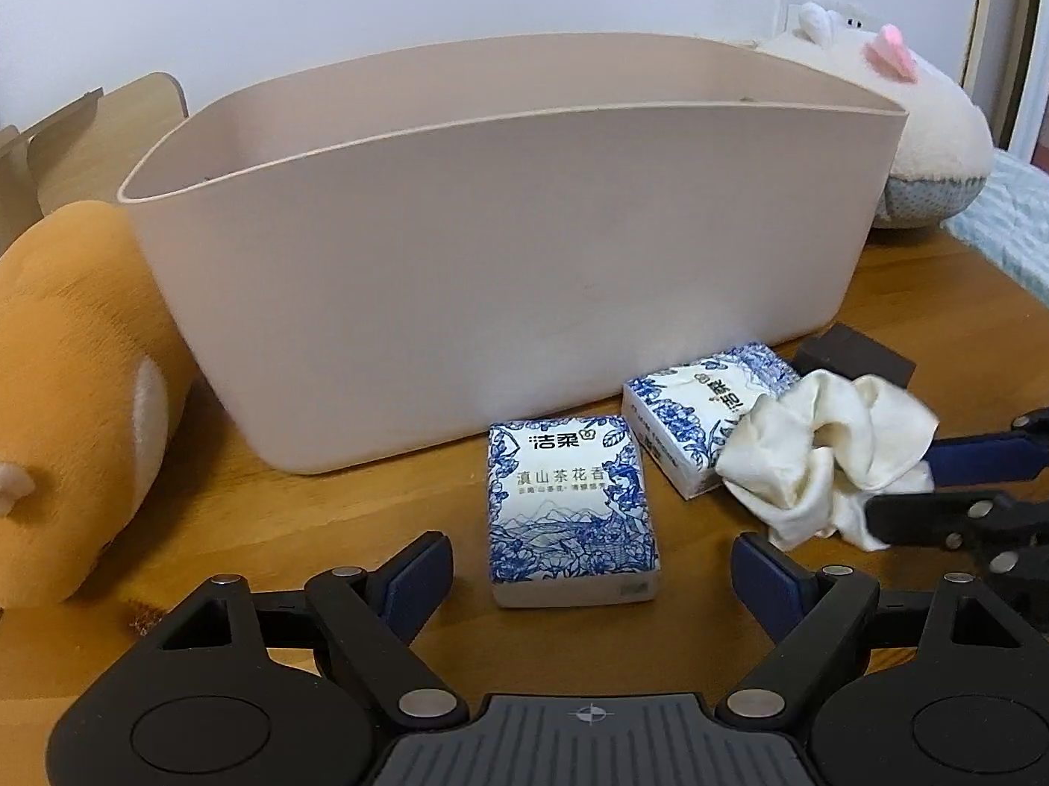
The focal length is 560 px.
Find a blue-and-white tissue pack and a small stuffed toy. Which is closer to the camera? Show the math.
Blue-and-white tissue pack: at (571, 524), depth ≈ 15.5 cm
Small stuffed toy: at (944, 153), depth ≈ 26.6 cm
Comparison: 15.5 < 26.6
Answer: blue-and-white tissue pack
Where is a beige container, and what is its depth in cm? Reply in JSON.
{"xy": [397, 251], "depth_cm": 12.9}
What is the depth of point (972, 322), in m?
0.28
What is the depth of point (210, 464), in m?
0.19
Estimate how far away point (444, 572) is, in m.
0.14
